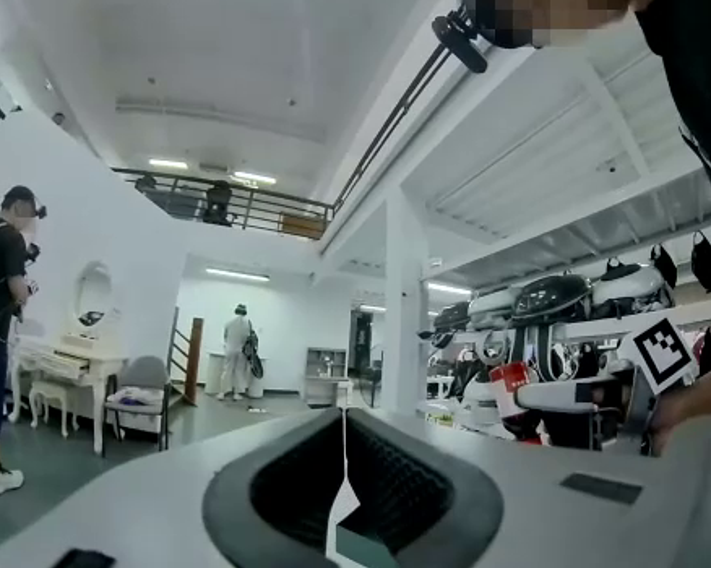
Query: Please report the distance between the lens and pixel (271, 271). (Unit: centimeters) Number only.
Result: 476.4
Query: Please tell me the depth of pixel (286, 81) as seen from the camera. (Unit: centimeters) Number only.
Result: 374.8
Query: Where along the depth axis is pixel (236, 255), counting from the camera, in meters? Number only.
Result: 3.805
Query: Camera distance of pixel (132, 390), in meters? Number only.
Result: 1.393
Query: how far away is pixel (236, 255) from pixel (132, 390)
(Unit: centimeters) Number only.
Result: 275.5
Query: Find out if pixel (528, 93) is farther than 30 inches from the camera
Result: yes
